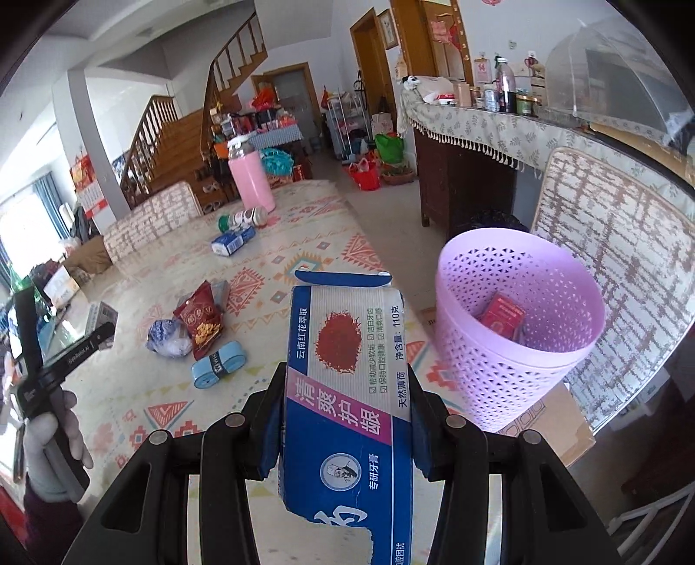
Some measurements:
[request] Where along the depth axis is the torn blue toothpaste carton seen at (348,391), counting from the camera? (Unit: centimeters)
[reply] about 9.0 centimeters
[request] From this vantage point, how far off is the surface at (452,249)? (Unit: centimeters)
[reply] about 30.3 centimeters
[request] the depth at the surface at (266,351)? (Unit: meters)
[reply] about 0.267 meters
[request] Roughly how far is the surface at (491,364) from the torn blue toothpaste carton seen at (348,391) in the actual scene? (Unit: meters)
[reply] about 0.183 meters
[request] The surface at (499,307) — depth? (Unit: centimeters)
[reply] about 35.4 centimeters
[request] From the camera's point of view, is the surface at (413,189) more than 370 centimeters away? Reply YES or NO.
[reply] NO
